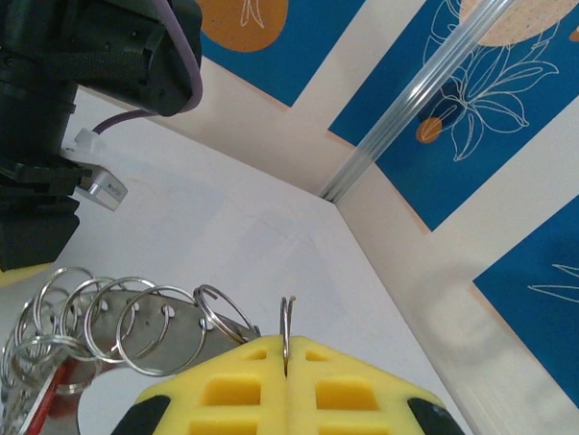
In this image, the surface at column 536, row 157 is behind the surface at column 76, row 220 by roughly 35.3cm.
The surface at column 222, row 415 appears at a camera distance of 5.9cm.
From the lens, the surface at column 483, row 276 is about 62.3cm away.
Between the surface at column 47, row 151 and the surface at column 352, row 49, the one that comes first in depth is the surface at column 47, row 151.
The image puts the surface at column 551, row 157 at a depth of 59.7cm.
